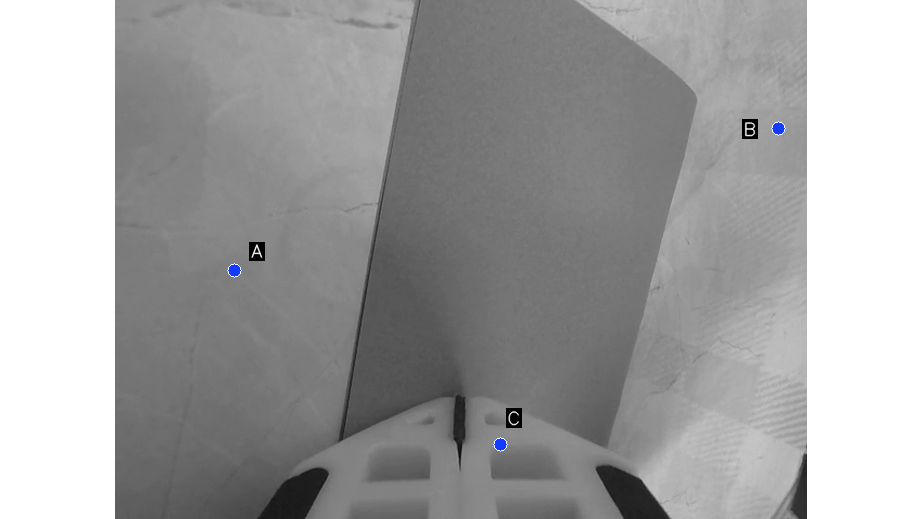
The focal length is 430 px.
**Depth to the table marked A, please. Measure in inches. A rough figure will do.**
2 in

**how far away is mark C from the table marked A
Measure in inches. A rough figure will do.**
2 in

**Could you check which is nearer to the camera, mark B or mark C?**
Mark C

